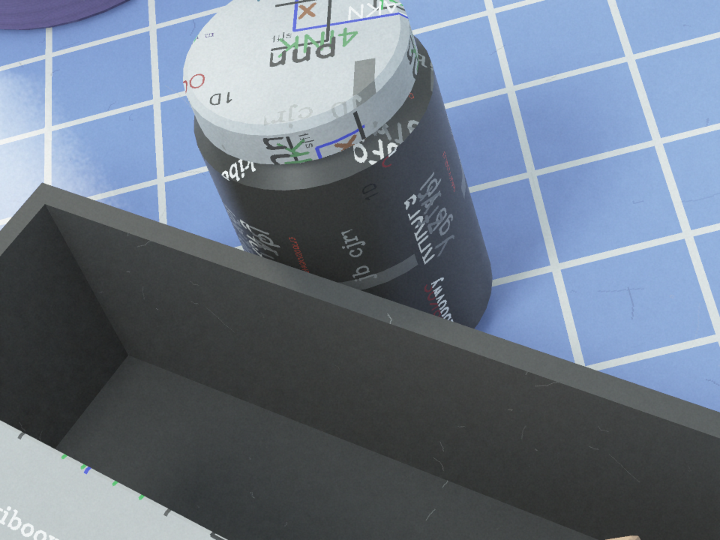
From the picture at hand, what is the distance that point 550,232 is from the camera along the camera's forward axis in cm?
56.6

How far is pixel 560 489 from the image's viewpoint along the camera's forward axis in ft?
1.563

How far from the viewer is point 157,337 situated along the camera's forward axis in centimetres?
54.9

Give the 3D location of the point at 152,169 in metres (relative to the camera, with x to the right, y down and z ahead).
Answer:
(-0.072, -0.035, 0.630)

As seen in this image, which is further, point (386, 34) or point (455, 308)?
point (455, 308)

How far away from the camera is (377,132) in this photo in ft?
1.559

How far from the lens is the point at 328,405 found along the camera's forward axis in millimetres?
517

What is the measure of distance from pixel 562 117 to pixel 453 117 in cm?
3.8

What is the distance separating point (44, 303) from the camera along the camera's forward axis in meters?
0.532

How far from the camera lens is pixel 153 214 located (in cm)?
61.5

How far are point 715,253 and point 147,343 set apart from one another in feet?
0.576

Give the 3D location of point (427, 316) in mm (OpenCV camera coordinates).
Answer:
(17, 12, 457)

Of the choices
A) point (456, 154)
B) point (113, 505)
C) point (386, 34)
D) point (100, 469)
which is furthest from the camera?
point (100, 469)

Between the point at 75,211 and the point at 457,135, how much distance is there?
148 millimetres

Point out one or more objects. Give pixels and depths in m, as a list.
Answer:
- jar [338, 150]: 0.470 m

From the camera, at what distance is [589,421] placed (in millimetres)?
440

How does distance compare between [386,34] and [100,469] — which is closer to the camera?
[386,34]

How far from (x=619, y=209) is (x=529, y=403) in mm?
133
